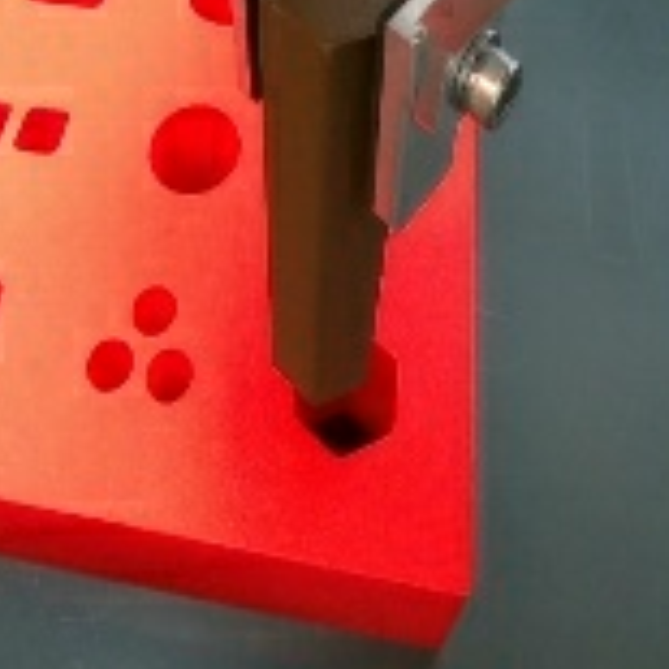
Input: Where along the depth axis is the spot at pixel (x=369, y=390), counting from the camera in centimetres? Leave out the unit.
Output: 25
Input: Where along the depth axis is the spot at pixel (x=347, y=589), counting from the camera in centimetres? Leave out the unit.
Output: 21
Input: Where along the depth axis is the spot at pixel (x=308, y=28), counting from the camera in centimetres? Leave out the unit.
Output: 12
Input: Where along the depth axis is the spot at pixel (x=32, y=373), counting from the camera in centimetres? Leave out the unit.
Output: 22
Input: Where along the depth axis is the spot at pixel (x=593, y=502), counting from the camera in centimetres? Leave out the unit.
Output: 26
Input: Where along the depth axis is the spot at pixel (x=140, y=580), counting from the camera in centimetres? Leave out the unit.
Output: 23
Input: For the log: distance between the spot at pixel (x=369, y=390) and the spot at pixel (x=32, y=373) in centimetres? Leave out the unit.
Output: 12
